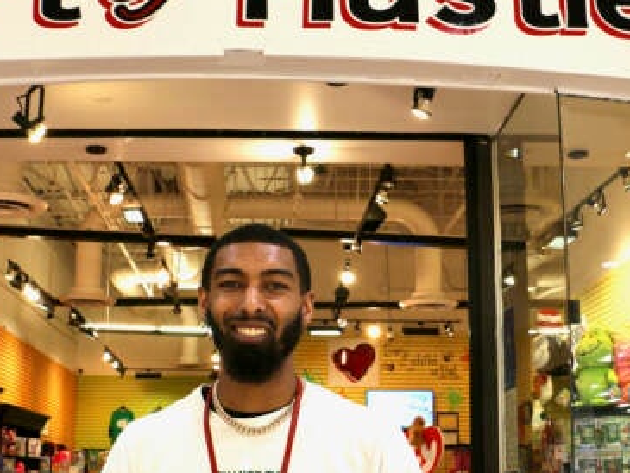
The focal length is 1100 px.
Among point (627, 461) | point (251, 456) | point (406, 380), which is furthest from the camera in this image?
point (406, 380)

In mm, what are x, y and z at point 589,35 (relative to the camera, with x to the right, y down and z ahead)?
(1161, -849, 4837)

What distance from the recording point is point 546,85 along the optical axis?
16.1 feet

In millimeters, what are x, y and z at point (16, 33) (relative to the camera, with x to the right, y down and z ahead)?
(-1282, -869, 4742)

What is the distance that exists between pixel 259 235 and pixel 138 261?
14287mm

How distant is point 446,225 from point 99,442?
9947 millimetres

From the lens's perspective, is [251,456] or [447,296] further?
[447,296]

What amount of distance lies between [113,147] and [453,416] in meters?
13.8

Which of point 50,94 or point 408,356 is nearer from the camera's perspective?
point 50,94

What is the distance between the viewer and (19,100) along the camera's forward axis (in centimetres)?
573

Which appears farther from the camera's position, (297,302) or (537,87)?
(537,87)

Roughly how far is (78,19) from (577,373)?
273 cm

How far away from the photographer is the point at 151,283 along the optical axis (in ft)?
55.7

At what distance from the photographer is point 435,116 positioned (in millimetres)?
5925

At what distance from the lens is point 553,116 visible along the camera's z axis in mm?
5016

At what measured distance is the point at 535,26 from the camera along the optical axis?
15.8ft

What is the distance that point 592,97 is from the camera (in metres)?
4.95

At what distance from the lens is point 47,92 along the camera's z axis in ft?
18.8

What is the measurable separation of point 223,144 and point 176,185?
267 inches

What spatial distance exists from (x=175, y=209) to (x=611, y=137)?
7.80 metres

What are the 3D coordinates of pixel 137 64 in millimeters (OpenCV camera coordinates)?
(-766, -737, 4774)

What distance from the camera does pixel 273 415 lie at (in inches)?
81.0

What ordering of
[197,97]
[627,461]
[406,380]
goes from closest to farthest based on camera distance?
[627,461] → [197,97] → [406,380]
